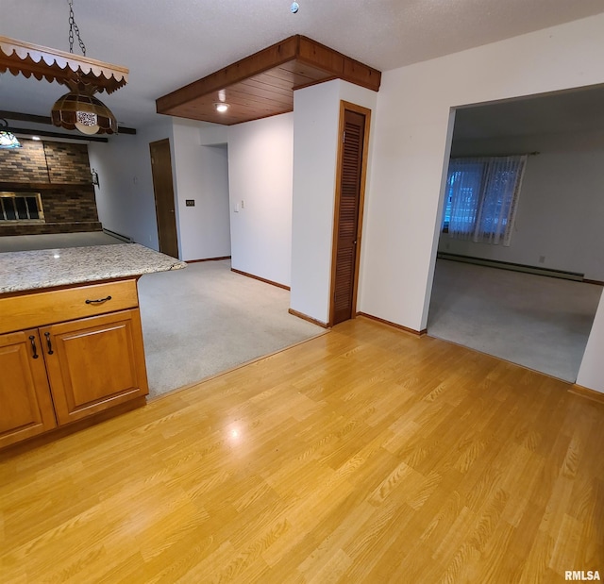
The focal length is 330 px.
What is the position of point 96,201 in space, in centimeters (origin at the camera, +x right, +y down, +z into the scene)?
(-590, -260, 943)

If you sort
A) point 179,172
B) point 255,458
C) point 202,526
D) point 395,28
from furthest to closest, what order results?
point 179,172 > point 395,28 > point 255,458 > point 202,526

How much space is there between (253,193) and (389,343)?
10.3ft

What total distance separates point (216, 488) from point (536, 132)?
7132mm

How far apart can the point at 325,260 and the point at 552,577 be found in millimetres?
2596

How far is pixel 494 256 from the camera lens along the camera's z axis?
6.68 meters

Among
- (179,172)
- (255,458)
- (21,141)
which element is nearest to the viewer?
(255,458)

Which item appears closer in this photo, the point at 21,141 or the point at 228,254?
the point at 228,254

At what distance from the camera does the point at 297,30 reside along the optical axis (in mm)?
2334

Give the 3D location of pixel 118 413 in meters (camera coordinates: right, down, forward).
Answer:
(-1.14, 0.76, 2.05)

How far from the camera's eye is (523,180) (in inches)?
239

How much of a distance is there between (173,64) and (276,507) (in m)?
3.65

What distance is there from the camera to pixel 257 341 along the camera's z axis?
312 cm

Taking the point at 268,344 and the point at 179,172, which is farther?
the point at 179,172

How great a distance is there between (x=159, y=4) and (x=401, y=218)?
8.11 ft

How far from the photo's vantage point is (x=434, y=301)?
441cm

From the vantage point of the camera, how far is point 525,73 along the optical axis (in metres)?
2.33

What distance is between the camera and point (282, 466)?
170 cm

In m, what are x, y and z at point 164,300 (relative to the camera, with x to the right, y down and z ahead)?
(-1.75, 0.11, 4.18)

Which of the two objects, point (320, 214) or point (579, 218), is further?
point (579, 218)

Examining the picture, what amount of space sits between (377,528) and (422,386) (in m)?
1.24

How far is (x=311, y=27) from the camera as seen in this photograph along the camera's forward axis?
228cm

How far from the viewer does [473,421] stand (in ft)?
6.82
